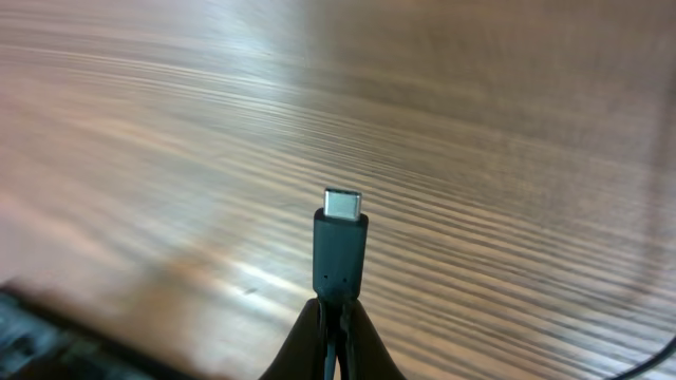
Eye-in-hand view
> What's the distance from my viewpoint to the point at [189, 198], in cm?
27.2
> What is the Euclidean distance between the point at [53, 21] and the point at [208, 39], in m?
0.151
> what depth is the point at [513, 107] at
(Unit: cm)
19.0
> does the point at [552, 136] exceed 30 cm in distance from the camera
no
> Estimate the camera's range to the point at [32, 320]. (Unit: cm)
34.2
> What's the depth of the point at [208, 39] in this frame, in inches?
9.4
